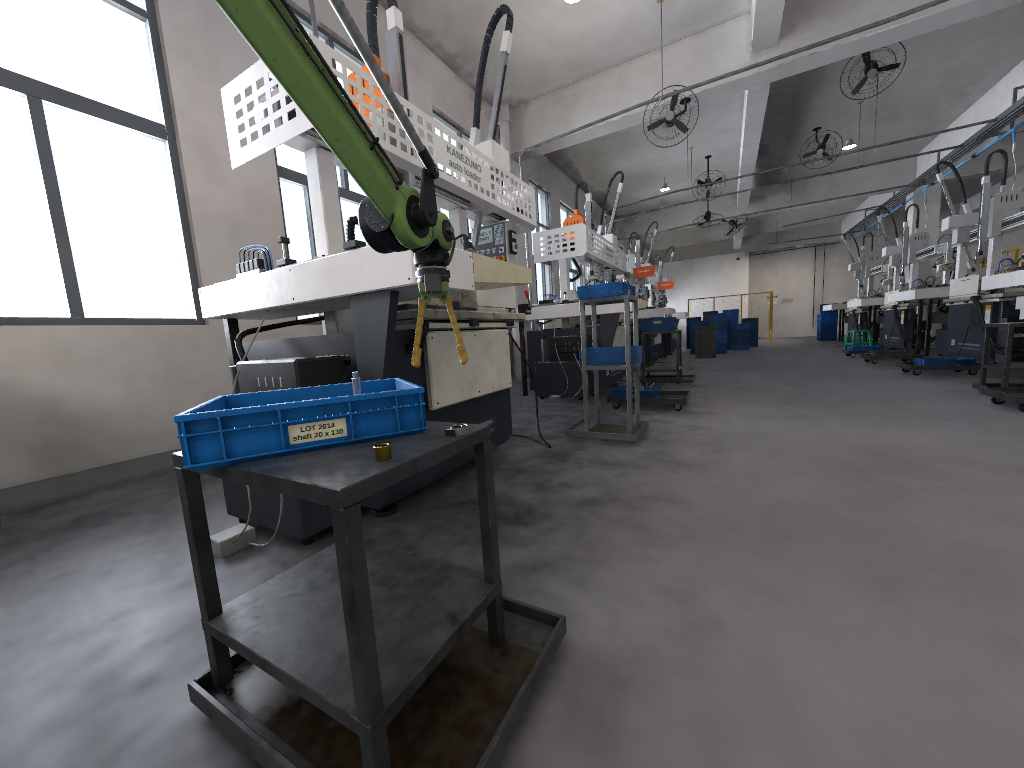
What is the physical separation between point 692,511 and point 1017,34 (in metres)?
9.079

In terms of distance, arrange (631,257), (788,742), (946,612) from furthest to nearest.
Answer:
(631,257) > (946,612) > (788,742)

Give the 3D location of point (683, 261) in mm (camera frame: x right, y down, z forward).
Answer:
(7956, -5683, 17687)

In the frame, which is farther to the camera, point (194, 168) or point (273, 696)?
point (194, 168)

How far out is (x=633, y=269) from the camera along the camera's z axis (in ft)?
24.197

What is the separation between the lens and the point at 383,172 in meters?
0.585

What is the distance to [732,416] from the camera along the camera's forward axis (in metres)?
3.171

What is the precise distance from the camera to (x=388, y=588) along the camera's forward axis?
2.954 feet

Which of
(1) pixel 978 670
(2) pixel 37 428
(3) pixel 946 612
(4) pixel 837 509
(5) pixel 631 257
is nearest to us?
(1) pixel 978 670

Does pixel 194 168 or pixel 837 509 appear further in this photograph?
pixel 194 168

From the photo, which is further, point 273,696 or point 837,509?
point 837,509

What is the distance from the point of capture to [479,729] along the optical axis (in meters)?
0.721

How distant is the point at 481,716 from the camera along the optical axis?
74.6 cm

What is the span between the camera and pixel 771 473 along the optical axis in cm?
193.8

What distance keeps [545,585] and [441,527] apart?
0.573 metres

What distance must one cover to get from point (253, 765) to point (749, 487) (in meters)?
1.942

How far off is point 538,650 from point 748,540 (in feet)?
2.980

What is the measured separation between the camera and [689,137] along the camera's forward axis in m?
7.627

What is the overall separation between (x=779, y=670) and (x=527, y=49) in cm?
654.4

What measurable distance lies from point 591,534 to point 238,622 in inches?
43.42

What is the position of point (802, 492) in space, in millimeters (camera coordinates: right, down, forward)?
(1299, 485, 1704)

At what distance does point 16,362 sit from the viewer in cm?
206.8

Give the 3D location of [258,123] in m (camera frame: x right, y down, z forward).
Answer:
(-1.114, -1.145, 1.676)
